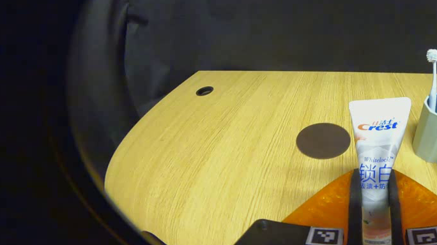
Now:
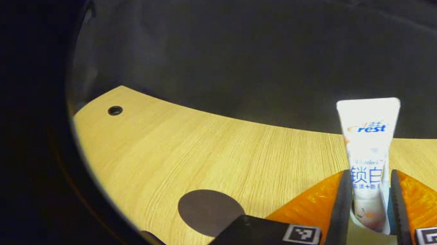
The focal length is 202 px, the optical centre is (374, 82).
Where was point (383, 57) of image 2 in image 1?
[432, 9]
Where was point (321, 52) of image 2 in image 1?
[390, 9]
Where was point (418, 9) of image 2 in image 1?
out of view
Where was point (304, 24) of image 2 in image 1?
out of view
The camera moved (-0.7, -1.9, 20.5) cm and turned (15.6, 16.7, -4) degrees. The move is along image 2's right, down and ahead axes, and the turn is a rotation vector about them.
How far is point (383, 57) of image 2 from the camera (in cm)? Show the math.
In image 1: (432, 9)
Lens distortion: too large to triangulate
Depth by eye ≈ 42.8 cm
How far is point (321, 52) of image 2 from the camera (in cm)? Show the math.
In image 1: (390, 9)
Lens distortion: too large to triangulate
Depth by eye ≈ 38.8 cm
